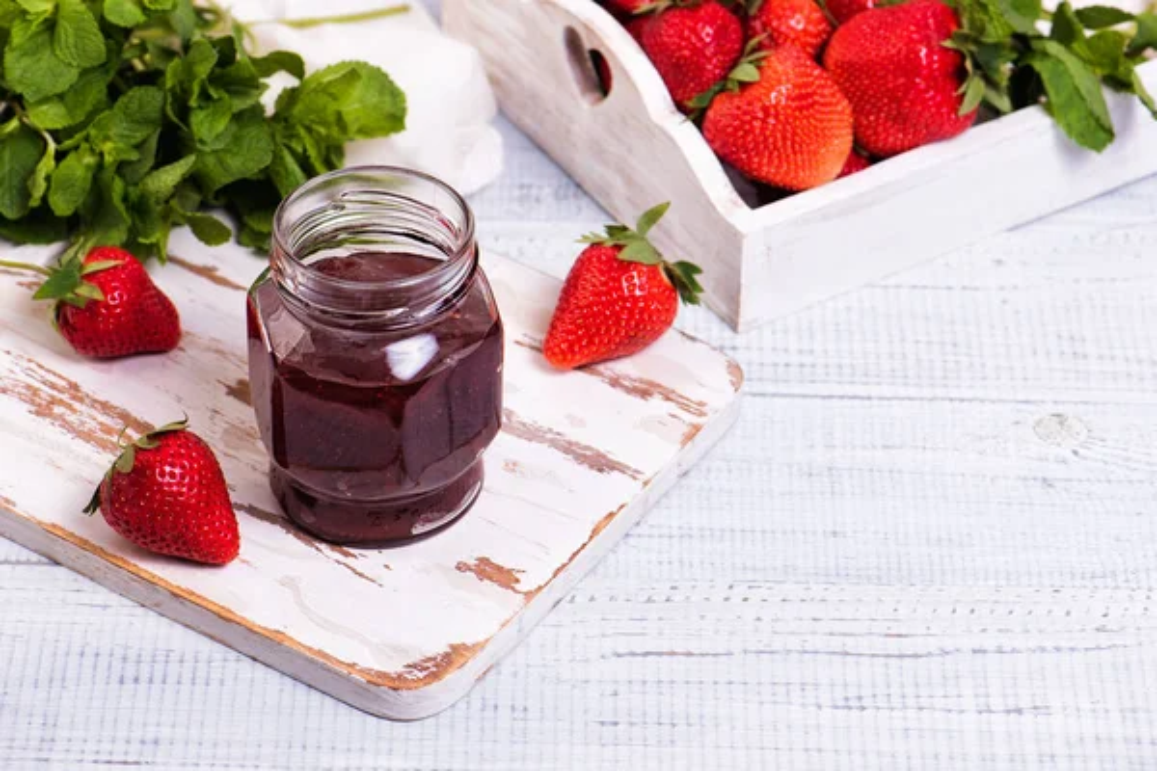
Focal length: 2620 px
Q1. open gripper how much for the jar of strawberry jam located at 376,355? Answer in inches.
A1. ~2.6 in.

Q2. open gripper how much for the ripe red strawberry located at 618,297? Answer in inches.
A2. ~1.3 in.

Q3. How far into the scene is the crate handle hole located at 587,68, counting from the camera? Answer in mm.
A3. ~860 mm.

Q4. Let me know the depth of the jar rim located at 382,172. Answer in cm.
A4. ~72.5 cm.

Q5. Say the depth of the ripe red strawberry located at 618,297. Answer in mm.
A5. ~770 mm.

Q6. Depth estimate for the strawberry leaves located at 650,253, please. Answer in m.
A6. ~0.772 m.

